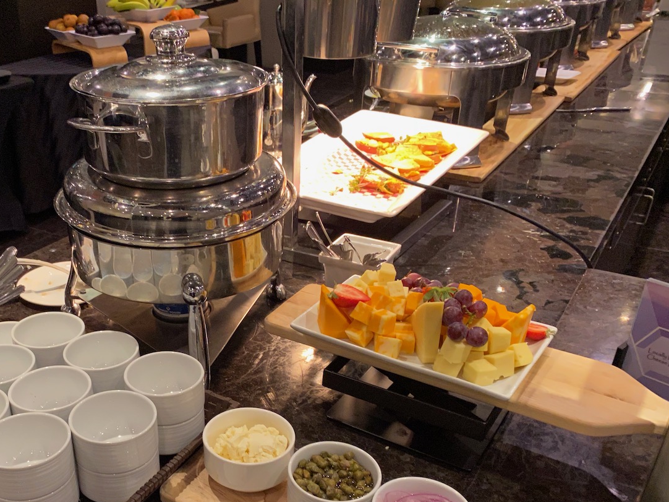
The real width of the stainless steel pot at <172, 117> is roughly 0.9 ft.
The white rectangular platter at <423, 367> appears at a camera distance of 4.1 ft.
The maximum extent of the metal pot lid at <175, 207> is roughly 1.1 ft.
